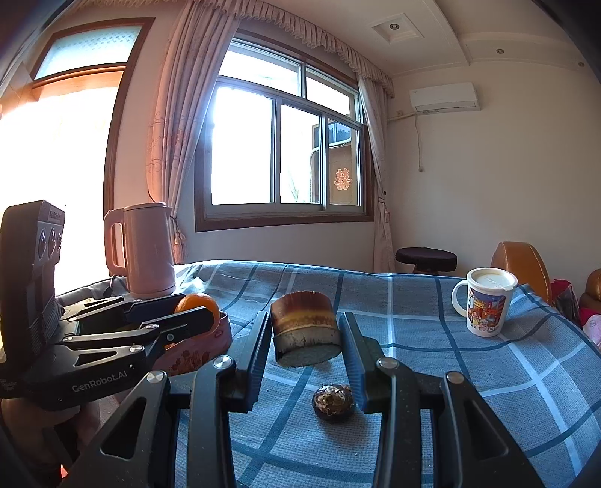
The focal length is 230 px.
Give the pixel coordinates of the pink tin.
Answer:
(199, 349)

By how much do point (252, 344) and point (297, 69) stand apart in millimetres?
2333

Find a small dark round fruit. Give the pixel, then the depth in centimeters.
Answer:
(333, 402), 18.1 centimeters

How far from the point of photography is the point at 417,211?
230.4cm

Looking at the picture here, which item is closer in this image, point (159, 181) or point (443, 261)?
point (159, 181)

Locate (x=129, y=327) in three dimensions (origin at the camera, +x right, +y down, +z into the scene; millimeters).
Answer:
(-143, 56, 143)

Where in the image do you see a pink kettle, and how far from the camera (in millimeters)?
[146, 250], 462 millimeters

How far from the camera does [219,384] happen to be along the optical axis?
6.7 cm

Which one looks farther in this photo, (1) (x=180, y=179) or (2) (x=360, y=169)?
(2) (x=360, y=169)

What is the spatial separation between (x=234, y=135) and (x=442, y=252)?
2.04 m

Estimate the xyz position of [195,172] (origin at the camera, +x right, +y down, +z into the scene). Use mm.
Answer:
(-622, -500, 1170)

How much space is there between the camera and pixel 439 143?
1.95 m

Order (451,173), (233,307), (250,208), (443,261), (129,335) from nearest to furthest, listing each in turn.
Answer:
(129,335) → (233,307) → (250,208) → (443,261) → (451,173)

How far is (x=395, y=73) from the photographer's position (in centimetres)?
200.0

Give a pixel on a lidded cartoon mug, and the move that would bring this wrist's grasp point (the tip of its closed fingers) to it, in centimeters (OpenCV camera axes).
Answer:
[486,304], offset (28.6, 3.6, 14.3)

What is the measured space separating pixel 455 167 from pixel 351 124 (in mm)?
1180

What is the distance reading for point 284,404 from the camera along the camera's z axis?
0.20 meters

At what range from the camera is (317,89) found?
5.985ft

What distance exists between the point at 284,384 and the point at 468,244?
2409 millimetres

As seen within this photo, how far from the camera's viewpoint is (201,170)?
1.19 metres

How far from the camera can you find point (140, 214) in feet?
1.43
